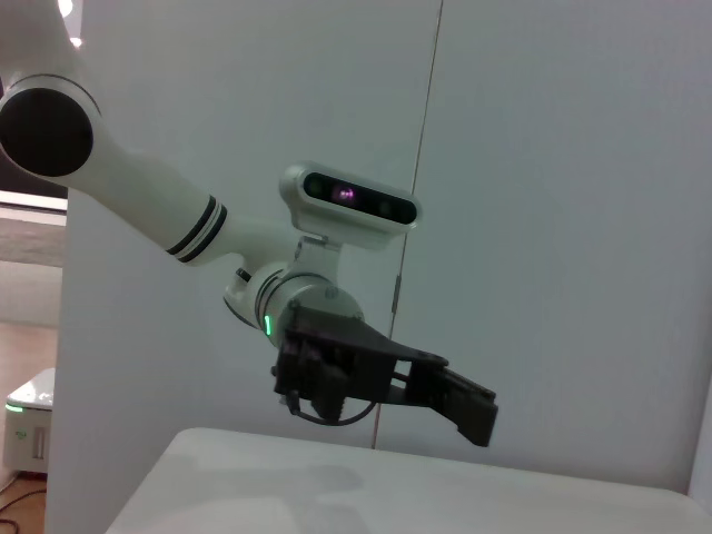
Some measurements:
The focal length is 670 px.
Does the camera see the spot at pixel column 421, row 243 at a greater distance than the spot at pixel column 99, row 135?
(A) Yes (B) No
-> A
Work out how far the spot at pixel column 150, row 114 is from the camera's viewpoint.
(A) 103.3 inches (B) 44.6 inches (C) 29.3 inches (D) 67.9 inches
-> C
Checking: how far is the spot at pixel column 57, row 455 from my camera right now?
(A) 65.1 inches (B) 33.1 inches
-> B
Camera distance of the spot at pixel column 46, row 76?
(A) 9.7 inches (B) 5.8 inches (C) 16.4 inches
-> C
